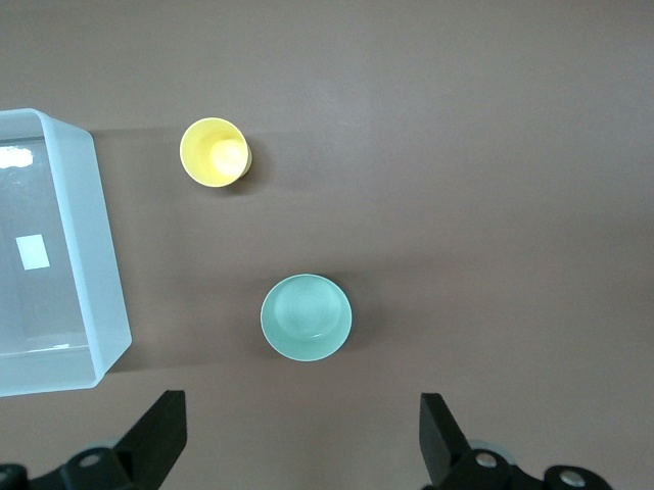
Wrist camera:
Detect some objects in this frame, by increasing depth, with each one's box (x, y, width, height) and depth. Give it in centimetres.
- yellow cup: [180, 117, 71, 70], 51.6 cm
- clear plastic bin: [0, 109, 131, 287], 56.0 cm
- teal bowl: [261, 274, 92, 87], 56.3 cm

